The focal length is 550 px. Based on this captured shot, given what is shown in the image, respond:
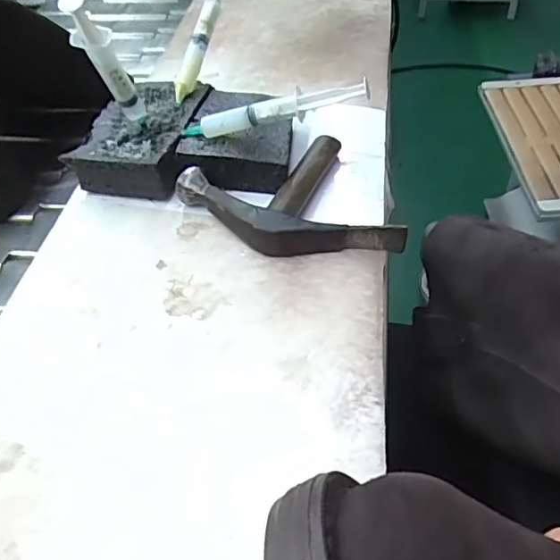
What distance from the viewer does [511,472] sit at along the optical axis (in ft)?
1.274

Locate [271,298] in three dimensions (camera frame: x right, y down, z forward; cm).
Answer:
(-0.5, 1.2, 36.5)

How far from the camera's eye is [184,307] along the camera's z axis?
0.365 m

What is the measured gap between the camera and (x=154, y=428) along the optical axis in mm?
308

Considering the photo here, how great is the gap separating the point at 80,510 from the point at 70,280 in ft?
0.532

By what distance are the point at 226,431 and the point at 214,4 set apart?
0.373 meters

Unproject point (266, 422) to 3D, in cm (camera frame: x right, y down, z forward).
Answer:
(-0.7, 7.8, 30.7)

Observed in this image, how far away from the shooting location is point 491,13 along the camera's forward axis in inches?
94.94

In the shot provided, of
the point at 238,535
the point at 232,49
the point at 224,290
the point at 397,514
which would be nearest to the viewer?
the point at 397,514

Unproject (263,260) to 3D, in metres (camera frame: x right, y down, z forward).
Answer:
(-0.011, -0.014, 0.388)

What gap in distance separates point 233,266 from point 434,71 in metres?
1.911

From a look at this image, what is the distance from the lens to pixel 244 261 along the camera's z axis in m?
0.389

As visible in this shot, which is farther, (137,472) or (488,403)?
(488,403)

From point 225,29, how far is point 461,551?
62.9 cm

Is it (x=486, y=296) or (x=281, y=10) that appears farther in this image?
(x=281, y=10)

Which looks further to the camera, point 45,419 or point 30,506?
point 45,419

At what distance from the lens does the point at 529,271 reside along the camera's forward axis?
33.4 centimetres

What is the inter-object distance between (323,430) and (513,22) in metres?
2.638

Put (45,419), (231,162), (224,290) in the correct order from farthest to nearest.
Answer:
1. (231,162)
2. (224,290)
3. (45,419)

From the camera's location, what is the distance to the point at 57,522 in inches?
10.89

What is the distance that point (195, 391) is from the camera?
323mm

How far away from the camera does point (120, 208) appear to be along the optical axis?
435mm

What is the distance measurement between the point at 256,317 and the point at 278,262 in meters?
0.049
